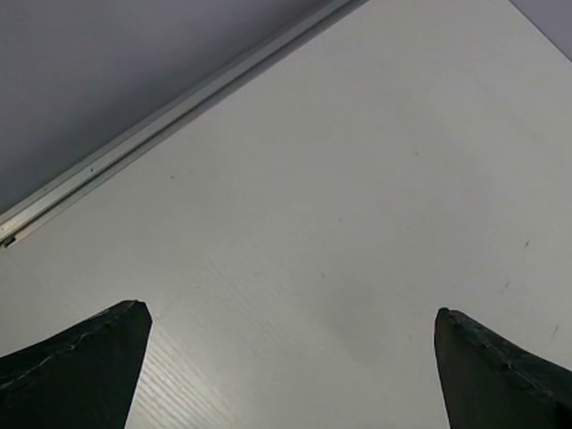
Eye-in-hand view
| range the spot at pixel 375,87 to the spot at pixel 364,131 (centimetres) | 5.7 |
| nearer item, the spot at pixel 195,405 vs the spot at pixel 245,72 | spot at pixel 195,405 |
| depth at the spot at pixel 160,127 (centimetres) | 46.7 |
